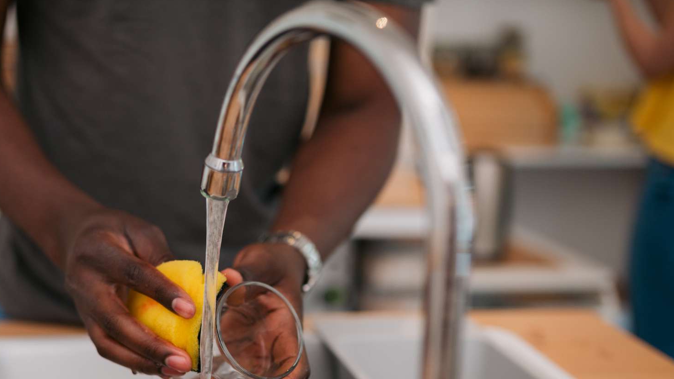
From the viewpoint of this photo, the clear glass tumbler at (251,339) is 101.3 centimetres away.
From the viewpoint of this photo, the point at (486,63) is 328.6 centimetres away.
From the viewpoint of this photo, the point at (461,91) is 325.8 centimetres away.
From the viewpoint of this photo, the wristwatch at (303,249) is 112.2 centimetres away.
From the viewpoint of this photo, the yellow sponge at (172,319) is 97.4 centimetres away.
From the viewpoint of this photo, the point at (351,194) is 126.8 centimetres away.
